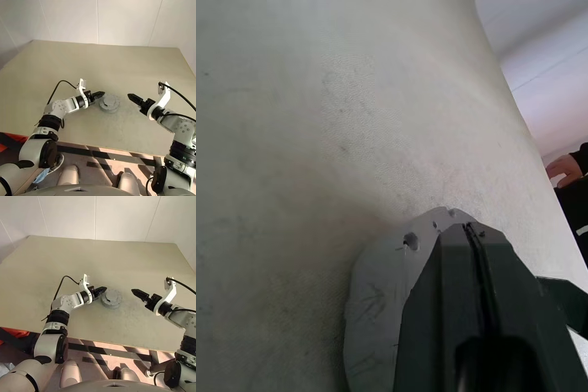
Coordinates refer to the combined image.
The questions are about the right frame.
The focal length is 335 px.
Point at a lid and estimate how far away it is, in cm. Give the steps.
Pixel: (380, 291)
Endpoints: (348, 384), (430, 211)
Size in the image = sqrt((430 - 348)^2 + (384 - 211)^2) = 191 px
True size ≈ 6.3 cm
Distance from the camera = focal length * true size / size in the image = 335 * 6.3 / 191 = 11.0 cm
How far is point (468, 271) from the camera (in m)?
0.07
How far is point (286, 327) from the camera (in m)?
0.10
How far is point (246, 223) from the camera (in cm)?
10.0
